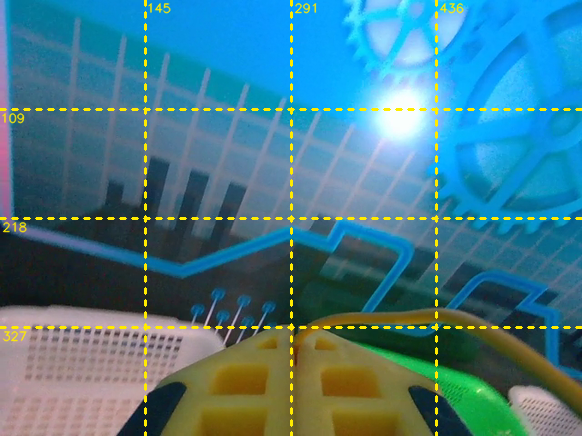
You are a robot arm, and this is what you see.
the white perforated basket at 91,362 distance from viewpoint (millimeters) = 421
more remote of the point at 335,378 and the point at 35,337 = point at 35,337
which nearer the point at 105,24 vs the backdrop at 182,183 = point at 105,24
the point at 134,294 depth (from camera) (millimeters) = 476
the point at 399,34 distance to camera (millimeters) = 316
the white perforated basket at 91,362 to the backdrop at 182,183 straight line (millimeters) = 247
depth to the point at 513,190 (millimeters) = 411
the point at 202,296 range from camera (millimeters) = 483
